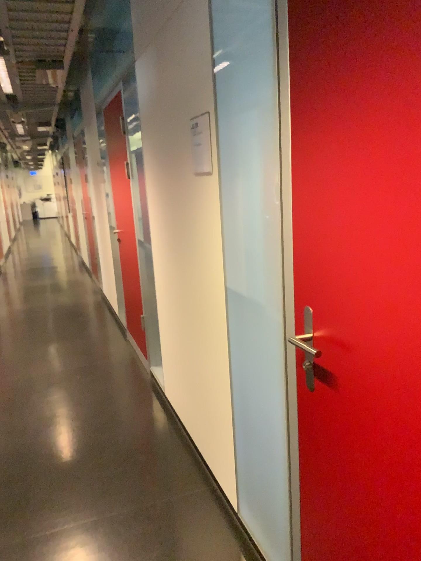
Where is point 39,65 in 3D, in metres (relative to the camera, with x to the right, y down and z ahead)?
(-1.13, -1.39, 3.13)

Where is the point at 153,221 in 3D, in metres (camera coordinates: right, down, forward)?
(-0.34, -0.32, 2.82)

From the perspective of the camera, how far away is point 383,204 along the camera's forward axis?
2.92ft

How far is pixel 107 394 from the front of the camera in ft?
10.9

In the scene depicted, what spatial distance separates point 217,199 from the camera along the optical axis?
1744 mm

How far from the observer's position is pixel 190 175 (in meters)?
2.03

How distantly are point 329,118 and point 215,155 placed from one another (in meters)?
0.74

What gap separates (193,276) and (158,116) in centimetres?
89

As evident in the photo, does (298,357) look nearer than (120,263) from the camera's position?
Yes

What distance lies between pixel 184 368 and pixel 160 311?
1.87 feet

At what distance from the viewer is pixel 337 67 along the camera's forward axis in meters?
0.97

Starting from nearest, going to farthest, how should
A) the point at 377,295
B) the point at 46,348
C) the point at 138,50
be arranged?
1. the point at 377,295
2. the point at 138,50
3. the point at 46,348

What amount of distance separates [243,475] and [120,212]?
2607mm

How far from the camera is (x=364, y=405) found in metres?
1.03

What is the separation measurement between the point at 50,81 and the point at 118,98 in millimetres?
491

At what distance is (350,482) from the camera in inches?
44.2

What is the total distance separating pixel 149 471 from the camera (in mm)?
2424

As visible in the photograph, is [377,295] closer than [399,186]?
No

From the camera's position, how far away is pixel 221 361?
6.36ft

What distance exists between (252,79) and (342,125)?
0.47 m

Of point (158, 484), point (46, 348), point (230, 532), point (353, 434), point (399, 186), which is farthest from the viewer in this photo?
point (46, 348)

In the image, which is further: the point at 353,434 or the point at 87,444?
the point at 87,444

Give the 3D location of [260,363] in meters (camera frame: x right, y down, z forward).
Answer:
(0.17, 0.30, 1.57)
